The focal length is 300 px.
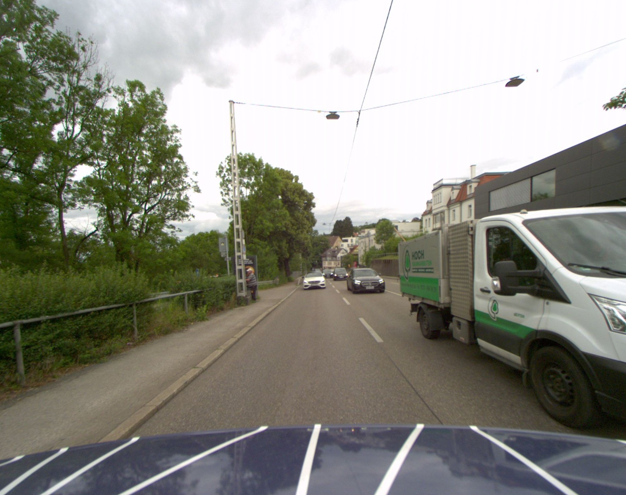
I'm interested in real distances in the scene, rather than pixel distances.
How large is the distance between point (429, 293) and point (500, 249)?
192cm

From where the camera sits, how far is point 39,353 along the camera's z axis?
13.9 feet

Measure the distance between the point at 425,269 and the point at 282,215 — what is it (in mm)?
27014

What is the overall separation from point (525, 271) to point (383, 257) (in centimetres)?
5586

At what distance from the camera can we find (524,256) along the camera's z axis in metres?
4.95

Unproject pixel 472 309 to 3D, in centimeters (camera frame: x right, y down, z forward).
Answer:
(224, 87, 414)

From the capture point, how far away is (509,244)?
4.24m

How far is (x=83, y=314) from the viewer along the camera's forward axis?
5130 millimetres

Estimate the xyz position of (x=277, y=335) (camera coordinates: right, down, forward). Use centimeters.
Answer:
(-91, 233, 786)

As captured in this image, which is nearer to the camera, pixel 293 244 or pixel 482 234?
pixel 482 234

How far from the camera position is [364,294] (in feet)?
56.8

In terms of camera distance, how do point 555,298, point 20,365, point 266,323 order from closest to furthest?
point 555,298 → point 20,365 → point 266,323

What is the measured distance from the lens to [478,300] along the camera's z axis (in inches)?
154

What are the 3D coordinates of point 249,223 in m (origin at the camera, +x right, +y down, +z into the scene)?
(-7.41, -2.72, 36.12)

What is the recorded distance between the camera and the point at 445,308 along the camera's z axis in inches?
196

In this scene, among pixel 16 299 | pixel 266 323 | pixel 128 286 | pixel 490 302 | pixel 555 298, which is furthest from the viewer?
pixel 266 323

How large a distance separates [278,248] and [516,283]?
106 feet

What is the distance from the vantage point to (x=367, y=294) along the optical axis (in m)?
17.4

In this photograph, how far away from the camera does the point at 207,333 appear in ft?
26.1

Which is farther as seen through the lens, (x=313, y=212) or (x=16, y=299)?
(x=313, y=212)

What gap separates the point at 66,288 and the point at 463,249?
6.26m

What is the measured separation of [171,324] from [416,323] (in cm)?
623

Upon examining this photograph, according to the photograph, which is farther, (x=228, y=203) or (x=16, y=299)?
(x=228, y=203)
